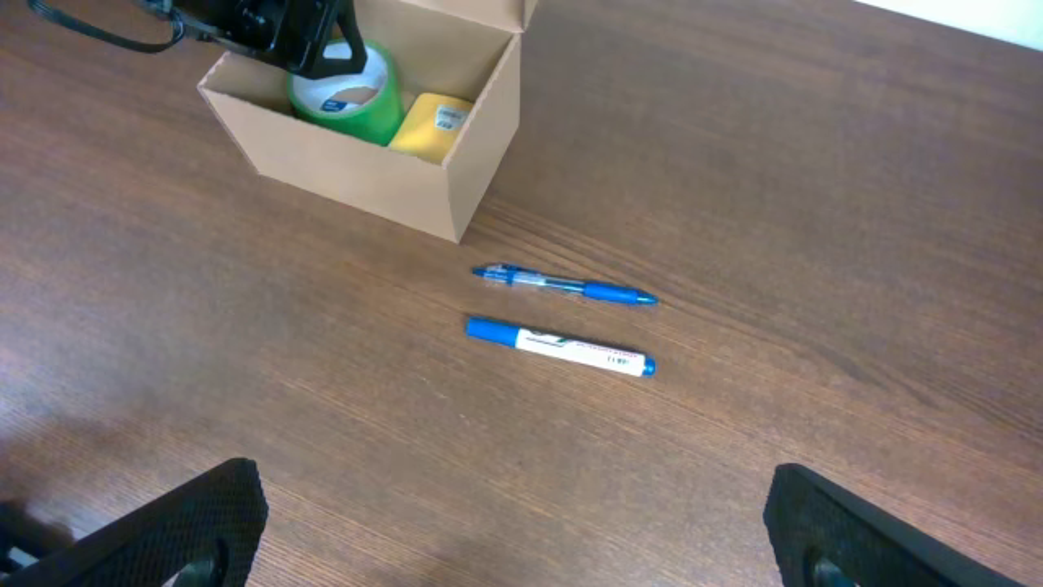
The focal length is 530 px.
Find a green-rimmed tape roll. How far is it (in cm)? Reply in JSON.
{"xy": [320, 97], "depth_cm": 43.7}
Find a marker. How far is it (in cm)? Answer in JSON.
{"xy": [631, 364], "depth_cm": 37.7}
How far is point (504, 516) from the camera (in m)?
0.35
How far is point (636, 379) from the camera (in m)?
0.39
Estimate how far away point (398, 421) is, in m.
0.37
